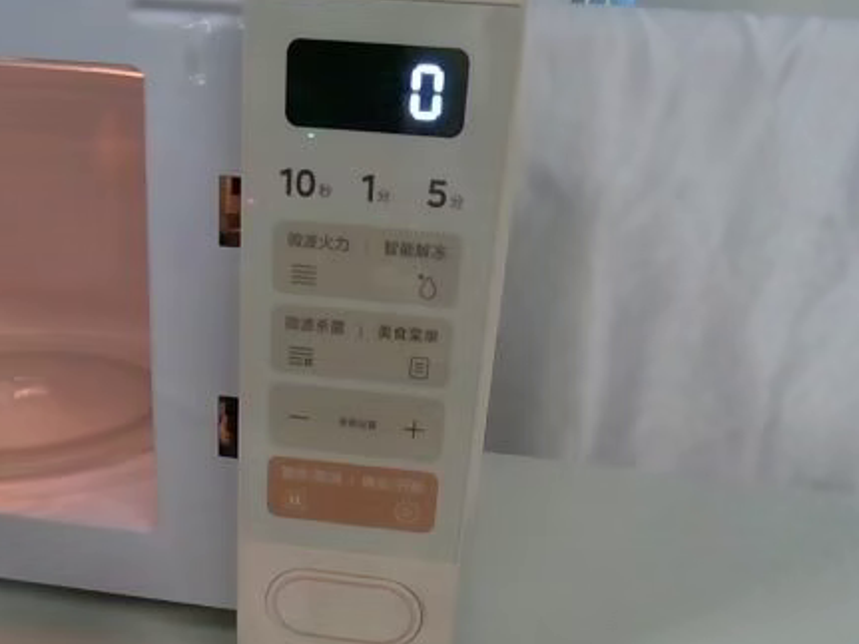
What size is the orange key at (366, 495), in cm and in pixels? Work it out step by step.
Physical span ≈ 5.8 cm
Edges: (268, 485), (434, 503)
Span in the image = sqrt((434 - 268)^2 + (503 - 485)^2) = 167 px
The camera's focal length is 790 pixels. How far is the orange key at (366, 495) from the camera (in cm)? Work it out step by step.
Depth = focal length * physical span / span in the image = 790 * 5.8 / 167 = 27.4 cm
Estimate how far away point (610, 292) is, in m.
0.585
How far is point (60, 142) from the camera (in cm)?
52.9
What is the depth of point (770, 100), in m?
0.531
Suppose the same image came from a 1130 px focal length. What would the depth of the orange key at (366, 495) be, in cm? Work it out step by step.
Depth = focal length * physical span / span in the image = 1130 * 5.8 / 167 = 39.2 cm
